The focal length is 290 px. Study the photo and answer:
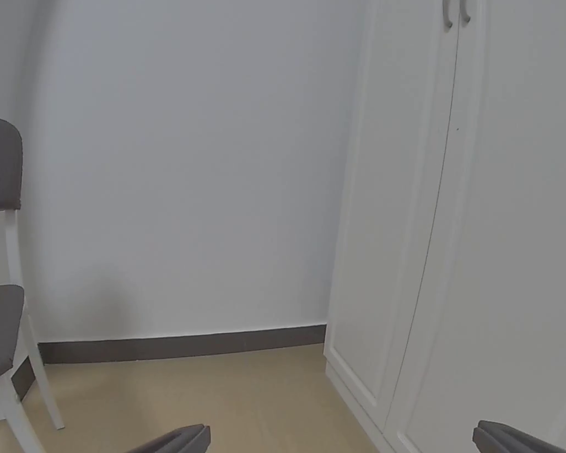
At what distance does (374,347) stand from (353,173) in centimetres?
47.3

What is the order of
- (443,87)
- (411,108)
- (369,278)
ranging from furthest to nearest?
(369,278)
(411,108)
(443,87)

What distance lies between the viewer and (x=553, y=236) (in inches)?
10.15

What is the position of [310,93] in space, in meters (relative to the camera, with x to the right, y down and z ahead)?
(0.083, -0.469, 0.986)

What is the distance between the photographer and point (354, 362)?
0.715m

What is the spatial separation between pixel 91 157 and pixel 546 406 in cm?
121.5

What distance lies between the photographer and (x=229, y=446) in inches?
23.94

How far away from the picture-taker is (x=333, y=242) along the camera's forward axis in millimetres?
1096

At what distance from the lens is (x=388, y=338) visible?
577 mm

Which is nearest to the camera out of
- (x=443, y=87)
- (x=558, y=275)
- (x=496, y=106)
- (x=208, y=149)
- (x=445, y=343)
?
(x=558, y=275)

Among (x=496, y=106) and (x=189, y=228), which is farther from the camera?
(x=189, y=228)

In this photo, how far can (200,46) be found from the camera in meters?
0.876

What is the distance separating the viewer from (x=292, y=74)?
0.961m

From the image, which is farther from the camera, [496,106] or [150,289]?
[150,289]

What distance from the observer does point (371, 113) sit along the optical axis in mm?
717

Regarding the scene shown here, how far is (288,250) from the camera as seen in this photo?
106.1 centimetres

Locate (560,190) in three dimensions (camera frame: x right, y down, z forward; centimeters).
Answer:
(33.3, -6.3, 25.4)

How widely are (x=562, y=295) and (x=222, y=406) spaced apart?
0.883 m

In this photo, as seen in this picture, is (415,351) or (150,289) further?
(150,289)

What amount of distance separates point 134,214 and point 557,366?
3.564 feet

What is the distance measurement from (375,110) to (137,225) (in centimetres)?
78.5

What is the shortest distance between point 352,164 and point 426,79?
325 millimetres

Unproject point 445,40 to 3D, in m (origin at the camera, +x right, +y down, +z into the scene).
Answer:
(0.289, -0.376, 0.460)
